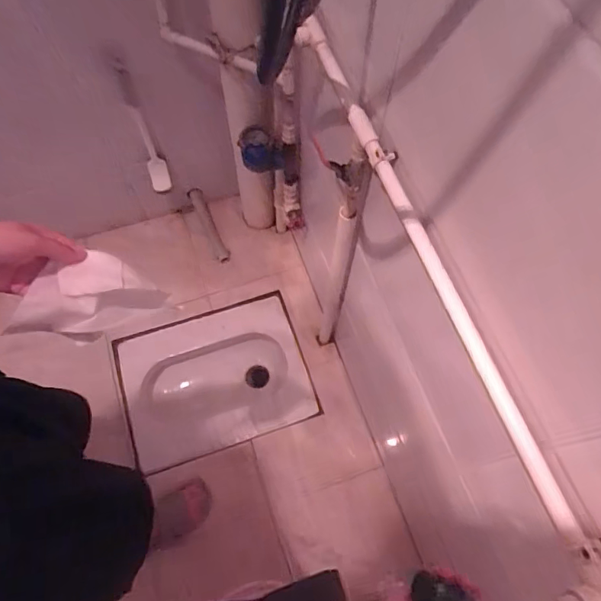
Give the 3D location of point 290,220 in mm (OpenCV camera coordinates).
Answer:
(-27, -230, 1367)

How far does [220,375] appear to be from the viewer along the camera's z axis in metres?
1.618

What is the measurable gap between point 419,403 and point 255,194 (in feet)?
2.754

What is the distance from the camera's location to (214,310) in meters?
1.572

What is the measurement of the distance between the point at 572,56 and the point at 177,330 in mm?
1382

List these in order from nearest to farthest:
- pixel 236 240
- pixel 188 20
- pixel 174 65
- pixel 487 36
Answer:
pixel 487 36
pixel 188 20
pixel 174 65
pixel 236 240

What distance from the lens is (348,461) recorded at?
1.391 m

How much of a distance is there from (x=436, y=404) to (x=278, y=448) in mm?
474

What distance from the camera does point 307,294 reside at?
1.549 meters

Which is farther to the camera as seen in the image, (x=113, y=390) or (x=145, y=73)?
(x=113, y=390)

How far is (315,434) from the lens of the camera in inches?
56.15

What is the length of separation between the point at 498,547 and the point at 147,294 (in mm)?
1112

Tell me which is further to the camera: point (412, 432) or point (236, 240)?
point (236, 240)

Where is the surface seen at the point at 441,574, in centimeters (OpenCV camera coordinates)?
(14.2, 27.5, 48.1)

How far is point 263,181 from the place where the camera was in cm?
131.4

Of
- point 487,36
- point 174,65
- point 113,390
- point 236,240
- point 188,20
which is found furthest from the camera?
point 236,240

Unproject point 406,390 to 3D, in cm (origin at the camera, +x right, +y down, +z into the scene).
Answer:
(31.0, 26.2, 139.8)

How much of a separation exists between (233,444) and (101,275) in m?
1.021

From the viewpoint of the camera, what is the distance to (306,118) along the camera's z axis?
1065 millimetres

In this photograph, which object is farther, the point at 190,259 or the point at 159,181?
the point at 190,259

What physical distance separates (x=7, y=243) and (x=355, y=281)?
1.085 m

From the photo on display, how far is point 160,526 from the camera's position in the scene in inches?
48.21

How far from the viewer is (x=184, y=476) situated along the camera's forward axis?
1385 mm
